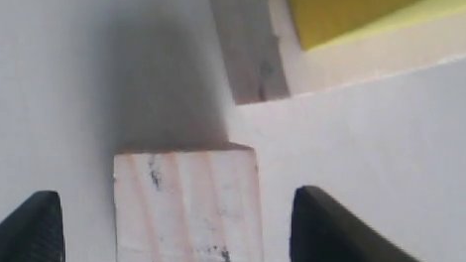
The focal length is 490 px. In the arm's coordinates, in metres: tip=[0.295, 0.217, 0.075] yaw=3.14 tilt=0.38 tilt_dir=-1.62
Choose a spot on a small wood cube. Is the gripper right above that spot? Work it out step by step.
Small wood cube: pixel (189, 247)
Going straight down, the gripper lands at: (172, 197)
Gap right in the picture: about 0.006 m
Gap up in the picture: about -0.015 m
Picture right, in the arm's axes = (cos(yaw), sin(yaw)) = (cos(3.14), sin(3.14)) = (-1.000, 0.002)
Picture up, in the arm's axes = (-sin(yaw), cos(yaw)) = (-0.002, -1.000)
Move = gap right * picture right + gap up * picture up = 0.006 * (-1.000, 0.002) + (-0.015) * (-0.002, -1.000) = (-0.006, 0.015) m
Goal = tip + move = (0.295, 0.217) + (-0.006, 0.015) = (0.289, 0.232) m
Length of the move = sqrt((-0.006)^2 + 0.015^2) = 0.016 m
Lined up (within 0.02 m)? 0.016 < 0.02, so yes
